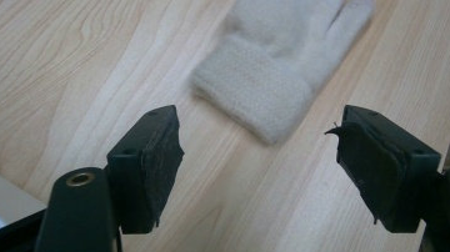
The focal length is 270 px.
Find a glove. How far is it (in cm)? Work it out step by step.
Position in the image: (268, 69)
Edge pixels: (233, 9), (330, 75)
Span in the image = sqrt((330 - 233)^2 + (75 - 9)^2) = 117 px
Real span ≈ 8.7 cm
Depth = focal length * real span / span in the image = 270 * 8.7 / 117 = 20.1 cm
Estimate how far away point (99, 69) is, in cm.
19.3
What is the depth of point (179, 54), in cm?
20.5
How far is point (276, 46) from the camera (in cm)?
19.2
